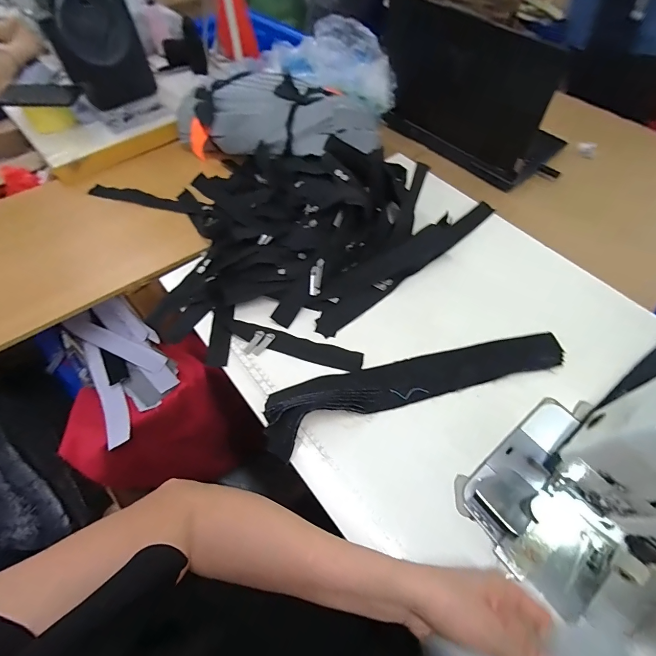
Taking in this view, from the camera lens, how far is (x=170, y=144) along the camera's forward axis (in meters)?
0.79

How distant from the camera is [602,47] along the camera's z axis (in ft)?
3.78

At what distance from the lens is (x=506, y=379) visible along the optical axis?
461mm

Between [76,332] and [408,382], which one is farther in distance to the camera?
[76,332]

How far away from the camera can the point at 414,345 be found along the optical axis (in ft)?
1.68

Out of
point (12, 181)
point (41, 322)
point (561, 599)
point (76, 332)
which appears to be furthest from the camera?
point (12, 181)

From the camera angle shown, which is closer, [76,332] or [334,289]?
[334,289]

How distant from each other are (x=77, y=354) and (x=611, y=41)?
5.659 ft

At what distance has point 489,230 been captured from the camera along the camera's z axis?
2.008 ft

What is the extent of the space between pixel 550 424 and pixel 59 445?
69.2 cm

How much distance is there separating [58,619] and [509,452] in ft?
1.38

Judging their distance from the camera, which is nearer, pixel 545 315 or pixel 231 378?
pixel 231 378

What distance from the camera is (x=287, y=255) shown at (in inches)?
21.54

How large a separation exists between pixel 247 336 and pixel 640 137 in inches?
34.94

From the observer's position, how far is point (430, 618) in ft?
0.91

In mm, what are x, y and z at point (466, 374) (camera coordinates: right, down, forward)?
(181, 60, 462)

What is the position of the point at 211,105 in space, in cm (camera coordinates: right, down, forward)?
(-22.6, -43.3, 69.0)

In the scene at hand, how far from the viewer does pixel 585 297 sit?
549 millimetres

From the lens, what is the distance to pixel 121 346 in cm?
62.8

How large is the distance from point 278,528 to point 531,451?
0.979 feet

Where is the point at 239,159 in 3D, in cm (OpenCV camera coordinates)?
(-18.5, -35.3, 74.2)

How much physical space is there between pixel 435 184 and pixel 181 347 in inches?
20.96

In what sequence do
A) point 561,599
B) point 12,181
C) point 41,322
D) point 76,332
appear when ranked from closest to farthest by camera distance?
point 561,599 < point 41,322 < point 76,332 < point 12,181
